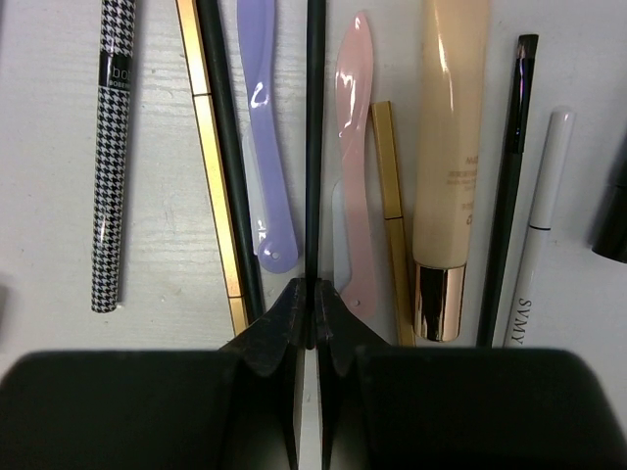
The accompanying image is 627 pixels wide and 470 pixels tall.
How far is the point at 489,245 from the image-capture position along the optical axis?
142 millimetres

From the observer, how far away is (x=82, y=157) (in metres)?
0.138

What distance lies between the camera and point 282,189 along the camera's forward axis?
5.37 inches

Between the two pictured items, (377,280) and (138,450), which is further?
(377,280)

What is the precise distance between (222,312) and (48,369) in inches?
4.84

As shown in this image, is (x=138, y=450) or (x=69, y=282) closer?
(x=138, y=450)

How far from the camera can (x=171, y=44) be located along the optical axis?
126mm

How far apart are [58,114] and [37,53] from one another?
20 mm

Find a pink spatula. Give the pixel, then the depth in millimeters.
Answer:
[353, 157], 133 millimeters

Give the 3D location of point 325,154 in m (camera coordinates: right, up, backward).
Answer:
(0.005, 0.027, -0.134)

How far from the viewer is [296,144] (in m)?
0.133

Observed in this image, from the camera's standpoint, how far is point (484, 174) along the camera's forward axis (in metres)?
0.135

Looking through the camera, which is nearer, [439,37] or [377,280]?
[439,37]

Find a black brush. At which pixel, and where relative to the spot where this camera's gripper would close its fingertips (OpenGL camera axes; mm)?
[509, 176], offset (68, 40, 18)

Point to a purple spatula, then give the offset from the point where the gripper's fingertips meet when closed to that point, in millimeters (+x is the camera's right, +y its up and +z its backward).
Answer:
(265,137), offset (-15, 53, 17)

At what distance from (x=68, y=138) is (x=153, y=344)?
0.282ft

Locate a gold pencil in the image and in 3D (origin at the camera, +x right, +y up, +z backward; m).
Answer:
[211,166], at (-0.034, 0.023, -0.134)

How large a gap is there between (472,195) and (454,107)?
0.093ft

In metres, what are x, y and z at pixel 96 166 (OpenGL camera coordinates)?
(-0.075, 0.023, -0.134)

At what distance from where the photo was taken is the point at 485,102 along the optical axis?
5.05 inches

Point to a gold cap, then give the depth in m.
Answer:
[439, 304], 0.133 m

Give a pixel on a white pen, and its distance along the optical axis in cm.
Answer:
(537, 235), 13.8 cm

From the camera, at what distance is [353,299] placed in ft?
0.484
